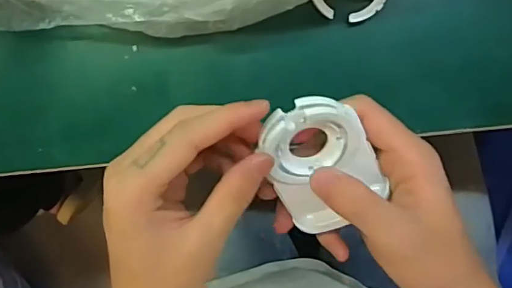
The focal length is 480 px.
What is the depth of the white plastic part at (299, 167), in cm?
26.2
